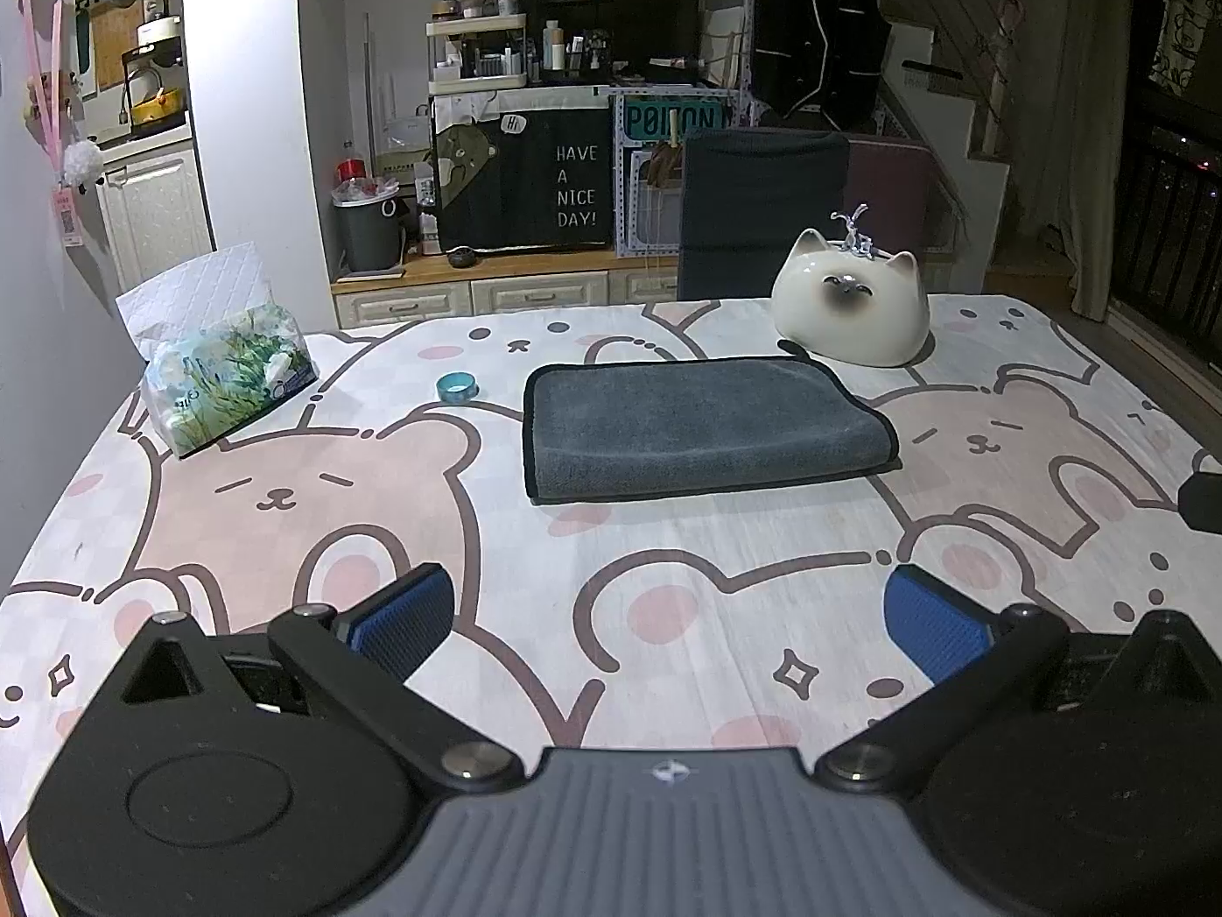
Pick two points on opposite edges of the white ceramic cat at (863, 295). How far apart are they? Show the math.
True span: about 17.0 cm
Edges: (789, 256), (928, 330)
Apparent span = sqrt((928 - 789)^2 + (330 - 256)^2) = 157 px
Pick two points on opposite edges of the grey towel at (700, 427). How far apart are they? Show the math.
True span: about 29.8 cm
Edges: (524, 435), (886, 419)
Apparent span = sqrt((886 - 524)^2 + (435 - 419)^2) = 362 px
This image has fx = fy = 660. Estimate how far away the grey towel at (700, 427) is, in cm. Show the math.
Distance = focal length * true span / apparent span = 660 * 29.8 / 362 = 54.3 cm
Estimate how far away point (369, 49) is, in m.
1.987
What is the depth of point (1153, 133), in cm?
218.0
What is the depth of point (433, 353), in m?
0.662
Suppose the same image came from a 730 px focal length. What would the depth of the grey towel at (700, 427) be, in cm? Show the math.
Distance = focal length * true span / apparent span = 730 * 29.8 / 362 = 60.1 cm
